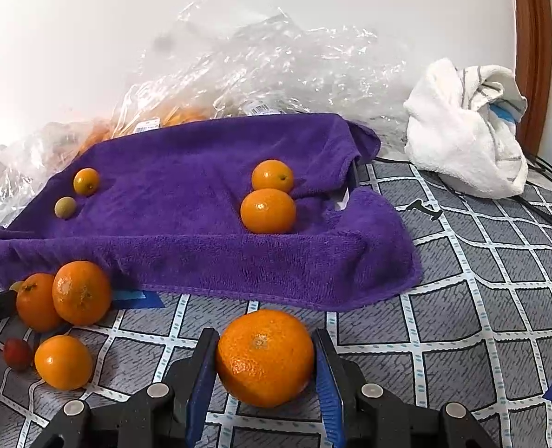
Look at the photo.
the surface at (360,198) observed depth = 16.2 cm.
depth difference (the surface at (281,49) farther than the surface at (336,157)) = 13.4 cm.
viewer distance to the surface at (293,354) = 9.3 cm.
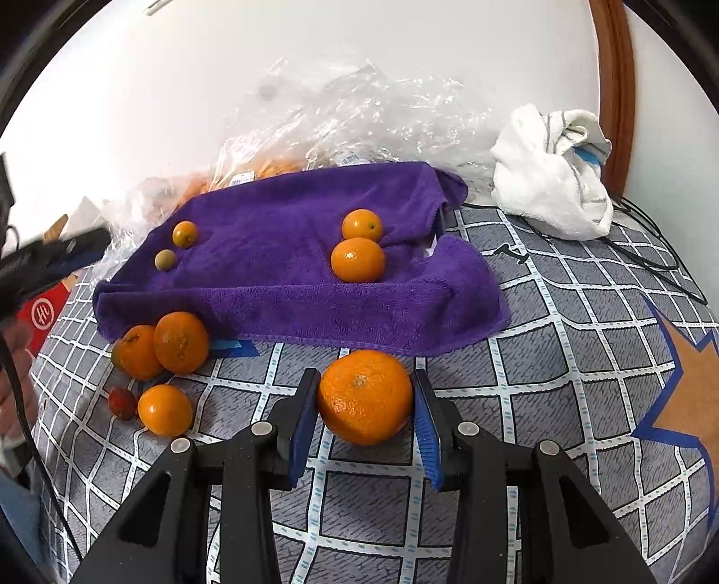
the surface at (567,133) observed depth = 18.5 cm.
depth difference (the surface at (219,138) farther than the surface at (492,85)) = 7.1 cm.
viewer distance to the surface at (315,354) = 15.8 cm.
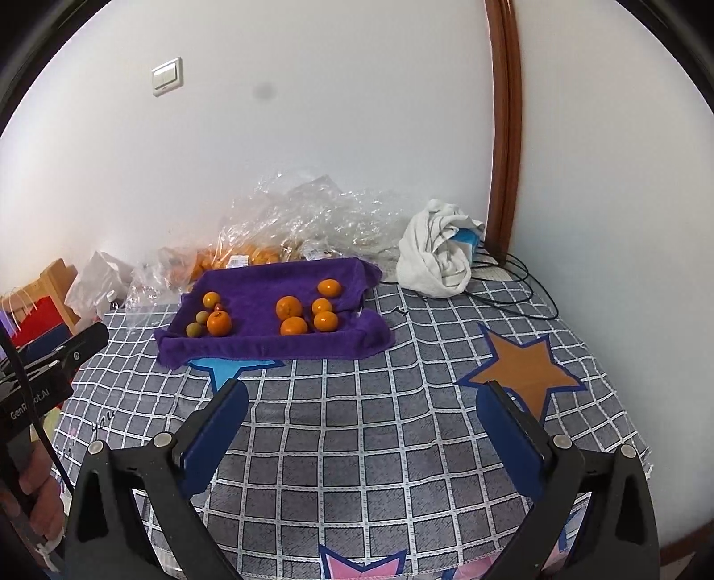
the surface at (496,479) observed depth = 21.0 cm.
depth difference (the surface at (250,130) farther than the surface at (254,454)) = 23.4 cm.
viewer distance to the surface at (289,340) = 36.0 cm.
